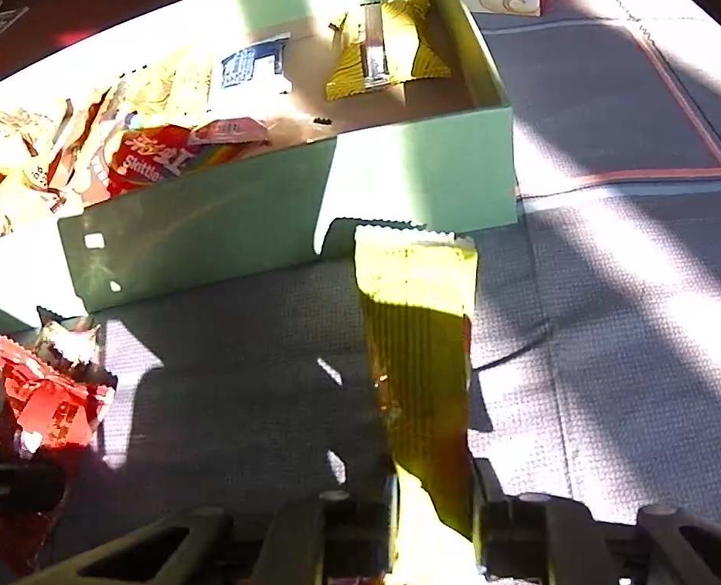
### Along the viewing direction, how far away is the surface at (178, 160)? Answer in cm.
about 28.1 cm

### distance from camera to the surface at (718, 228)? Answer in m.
about 0.210 m

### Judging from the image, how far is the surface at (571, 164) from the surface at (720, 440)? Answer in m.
about 0.147 m

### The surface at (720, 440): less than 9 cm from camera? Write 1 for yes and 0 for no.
0

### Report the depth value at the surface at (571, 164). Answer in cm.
about 25.3 cm

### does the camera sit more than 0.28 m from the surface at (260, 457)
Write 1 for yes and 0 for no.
0

